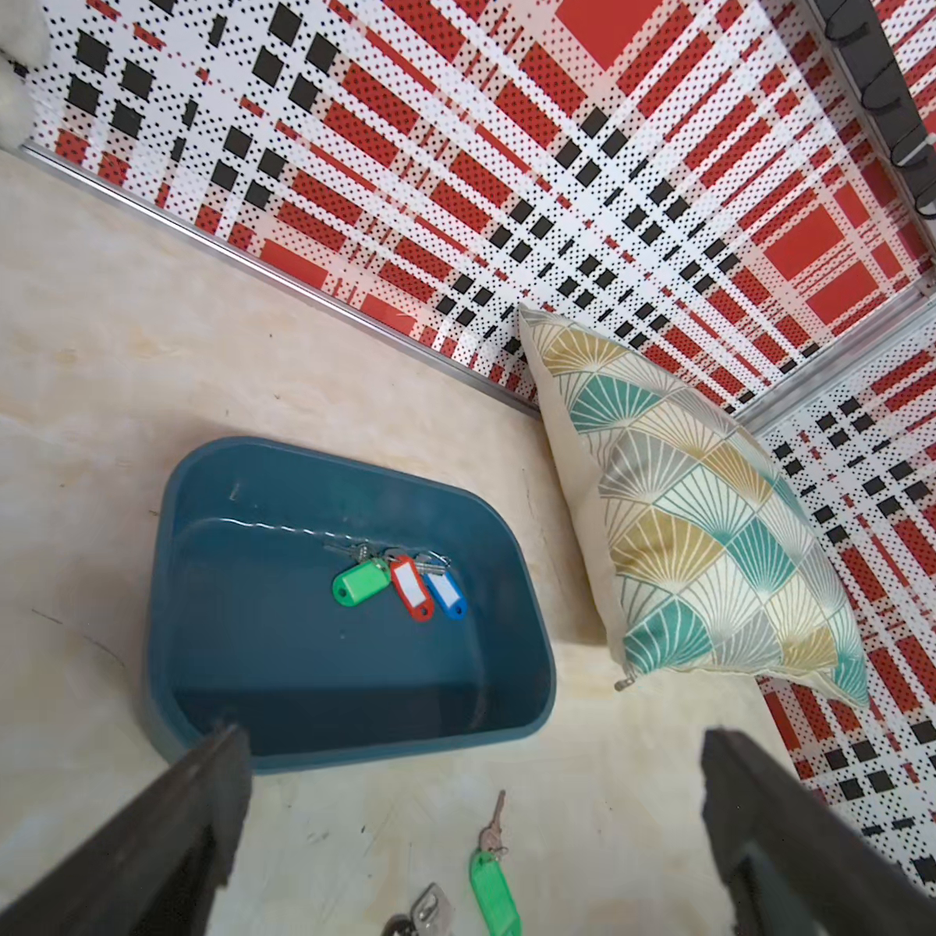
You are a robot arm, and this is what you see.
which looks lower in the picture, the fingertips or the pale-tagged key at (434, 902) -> The pale-tagged key at (434, 902) is lower in the picture.
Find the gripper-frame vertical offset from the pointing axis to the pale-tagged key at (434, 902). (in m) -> It's 0.247 m down in the gripper's frame.
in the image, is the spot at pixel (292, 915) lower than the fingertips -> Yes.
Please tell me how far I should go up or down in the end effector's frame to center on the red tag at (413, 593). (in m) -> Shift 0.172 m down.
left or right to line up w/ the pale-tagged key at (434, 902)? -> Looks like left.
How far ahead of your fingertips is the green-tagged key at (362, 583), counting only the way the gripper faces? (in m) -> Looks like 0.232 m.
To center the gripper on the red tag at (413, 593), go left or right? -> Confirmed: left.
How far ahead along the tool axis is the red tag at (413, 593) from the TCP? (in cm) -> It's 24.8 cm.
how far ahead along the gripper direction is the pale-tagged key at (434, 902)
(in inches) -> 3.7 in.
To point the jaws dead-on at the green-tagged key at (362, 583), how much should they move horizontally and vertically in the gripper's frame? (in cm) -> Shift 7.6 cm left and 15.0 cm down.
